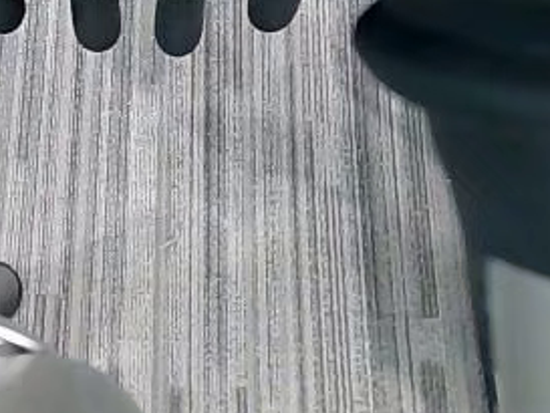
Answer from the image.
Input: Which of these is closer to the viewer: the point at column 216, row 31 or the point at column 496, row 103?
A: the point at column 216, row 31
B: the point at column 496, row 103
Output: B
Input: How much farther off is the point at column 401, row 190 than the point at column 77, row 148?
A: 5.4 inches
B: 8.8 inches
Output: A
Input: How far does the camera sit from the point at column 440, row 274?
A: 96.3 inches
B: 52.6 inches
C: 28.7 inches
Output: C
Input: How far back from the lens is the point at column 299, row 117?
A: 57.9 inches
B: 39.7 inches
C: 27.2 inches
Output: C
Input: How far is the point at column 262, row 283 from where the picture was taken?
A: 25.5 inches
B: 82.9 inches
C: 46.0 inches
Output: A
Input: Compute the norm of the vector from the point at column 440, row 274 to the point at column 216, row 31.
A: 43.4 inches
B: 24.5 inches
C: 13.8 inches
Output: C
